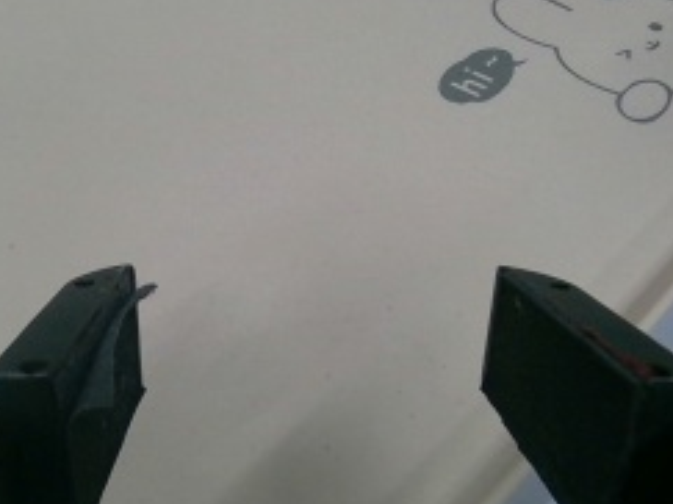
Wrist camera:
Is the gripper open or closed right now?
The gripper is open.
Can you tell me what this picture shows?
Two dark gripper fingers are held over a pale, off-white surface with a simple cartoon drawing in the upper right corner.
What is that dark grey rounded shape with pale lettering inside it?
A printed speech bubble
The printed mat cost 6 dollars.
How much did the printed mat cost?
It cost 6 dollars.
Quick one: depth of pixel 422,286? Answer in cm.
19.9 centimetres
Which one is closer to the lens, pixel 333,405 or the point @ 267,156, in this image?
Pixel 333,405
